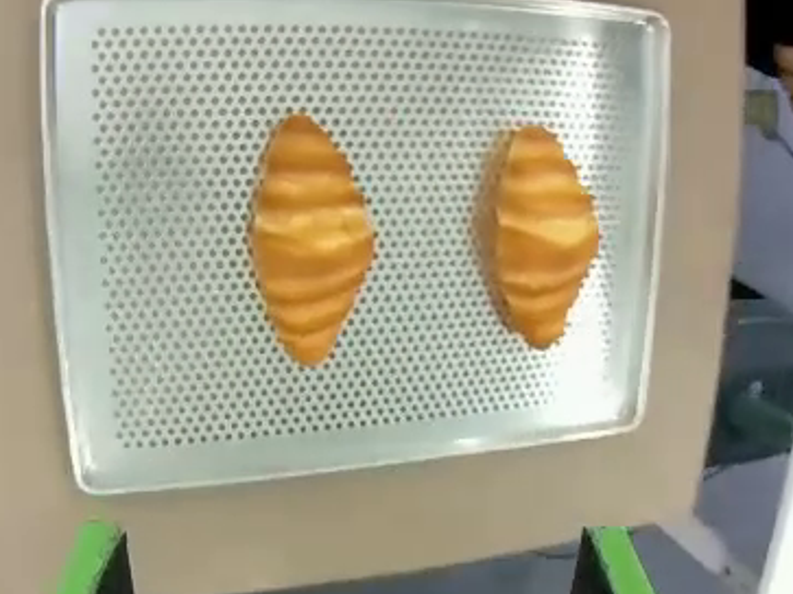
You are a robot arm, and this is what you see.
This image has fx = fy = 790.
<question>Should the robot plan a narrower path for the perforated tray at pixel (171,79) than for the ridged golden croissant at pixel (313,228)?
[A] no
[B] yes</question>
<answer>A</answer>
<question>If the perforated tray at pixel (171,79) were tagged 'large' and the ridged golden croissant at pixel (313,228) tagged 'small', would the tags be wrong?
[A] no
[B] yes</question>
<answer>A</answer>
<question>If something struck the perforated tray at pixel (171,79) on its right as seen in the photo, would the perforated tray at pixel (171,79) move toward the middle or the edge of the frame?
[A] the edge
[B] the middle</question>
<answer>A</answer>
